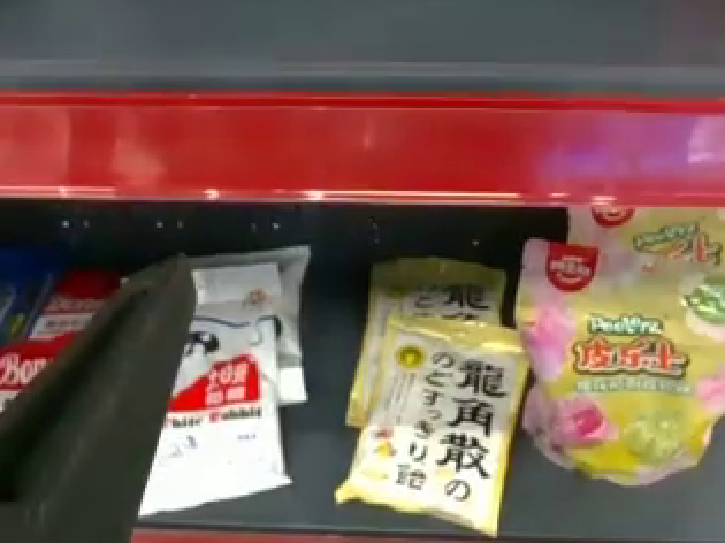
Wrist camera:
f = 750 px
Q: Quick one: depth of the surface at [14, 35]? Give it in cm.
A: 32.5 centimetres.
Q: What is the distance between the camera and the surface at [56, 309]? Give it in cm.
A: 77.0 centimetres.
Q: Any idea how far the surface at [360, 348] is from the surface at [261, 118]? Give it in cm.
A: 45.9 centimetres.
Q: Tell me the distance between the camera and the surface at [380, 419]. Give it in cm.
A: 63.3 centimetres.
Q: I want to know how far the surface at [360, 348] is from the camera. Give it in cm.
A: 71.9 centimetres.
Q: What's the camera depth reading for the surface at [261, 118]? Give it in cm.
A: 28.0 centimetres.
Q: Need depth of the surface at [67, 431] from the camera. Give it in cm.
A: 9.1 centimetres.
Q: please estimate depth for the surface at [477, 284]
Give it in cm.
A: 74.0 centimetres.
